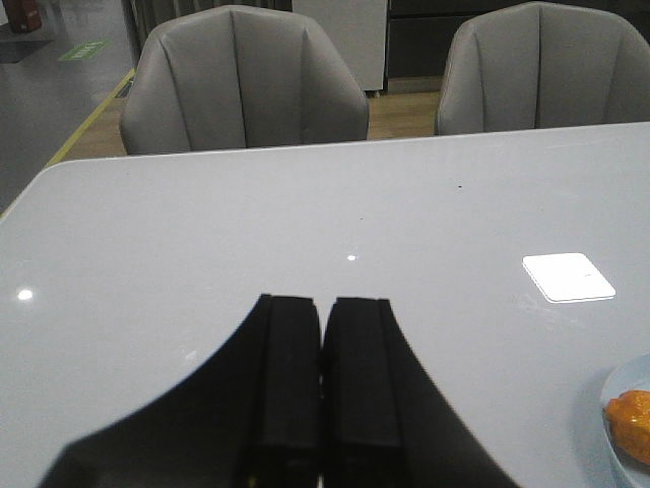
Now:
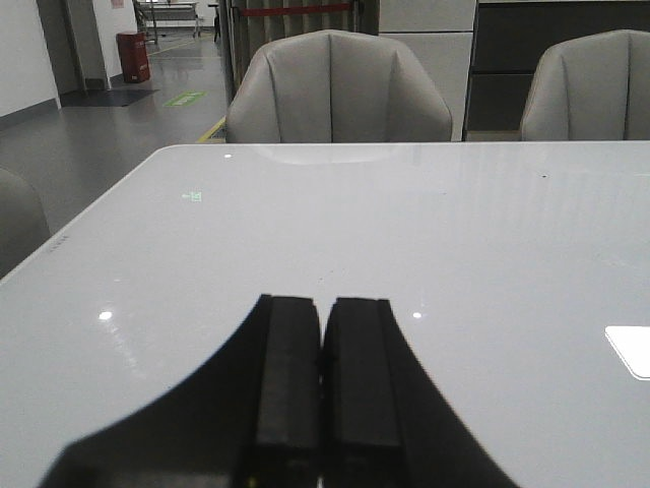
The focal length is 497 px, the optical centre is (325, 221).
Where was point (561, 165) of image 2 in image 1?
[475, 168]
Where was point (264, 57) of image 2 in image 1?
[158, 42]
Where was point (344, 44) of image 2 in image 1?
[248, 22]
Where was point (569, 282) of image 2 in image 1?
[484, 339]
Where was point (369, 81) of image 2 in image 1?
[279, 64]
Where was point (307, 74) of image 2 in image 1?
[210, 59]
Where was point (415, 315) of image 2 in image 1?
hidden
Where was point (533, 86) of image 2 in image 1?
[448, 68]
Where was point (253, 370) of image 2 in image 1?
on the gripper
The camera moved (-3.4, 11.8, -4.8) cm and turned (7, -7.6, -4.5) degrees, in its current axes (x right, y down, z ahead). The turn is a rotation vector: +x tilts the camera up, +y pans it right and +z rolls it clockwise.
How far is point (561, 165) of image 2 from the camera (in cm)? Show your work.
Match in image 1: (475, 168)
Lens distortion: small
Corrected for the turn = (475, 168) rotated by (-7, 7.6, 4.5) degrees = (551, 243)
Parallax in y = 243 - 165 = 78 px
Pixels from centre = 243 - 221 = 22 px
Depth = (focal length * move down - pixels from centre * move ahead) / parallax = (497 * 11.8 - 22 * (-4.8)) / 78 = (5864.6 - (-105.6)) / 78 = 5970.2 / 78 = 76.5 cm
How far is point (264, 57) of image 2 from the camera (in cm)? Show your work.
Match in image 1: (158, 42)
Lens distortion: small
Corrected for the turn = (158, 42) rotated by (-7, 7.6, 4.5) degrees = (244, 104)
Parallax in y = 104 - 57 = 47 px
Pixels from centre = 104 - 221 = -117 px
Depth = (focal length * move down - pixels from centre * move ahead) / parallax = (497 * 11.8 - (-117) * (-4.8)) / 47 = (5864.6 - 561.6) / 47 = 5303 / 47 = 112.8 cm
